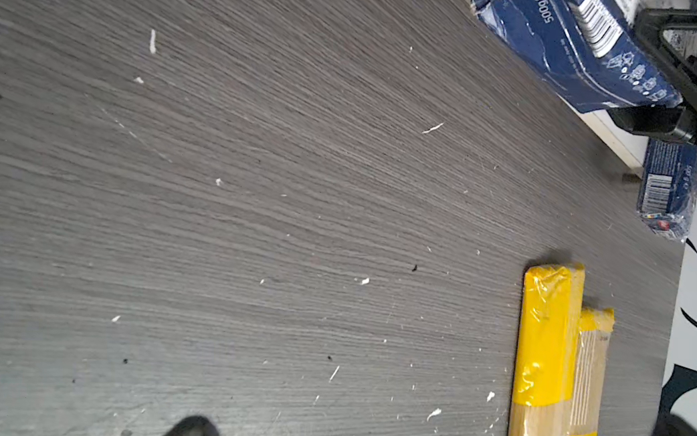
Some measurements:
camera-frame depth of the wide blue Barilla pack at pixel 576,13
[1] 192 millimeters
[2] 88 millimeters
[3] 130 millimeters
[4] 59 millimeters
[1]
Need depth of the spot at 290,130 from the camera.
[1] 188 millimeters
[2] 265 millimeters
[2]
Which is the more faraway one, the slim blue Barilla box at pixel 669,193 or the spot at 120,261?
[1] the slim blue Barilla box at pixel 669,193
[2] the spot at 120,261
[1]
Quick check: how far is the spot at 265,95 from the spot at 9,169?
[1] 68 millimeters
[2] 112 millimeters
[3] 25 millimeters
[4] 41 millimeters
[2]
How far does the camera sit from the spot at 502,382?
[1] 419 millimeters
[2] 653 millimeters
[1]
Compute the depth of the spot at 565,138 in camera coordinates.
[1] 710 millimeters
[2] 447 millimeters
[2]
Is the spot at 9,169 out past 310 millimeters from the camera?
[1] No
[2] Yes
[1]
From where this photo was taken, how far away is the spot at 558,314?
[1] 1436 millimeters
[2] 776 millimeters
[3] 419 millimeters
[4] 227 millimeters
[3]
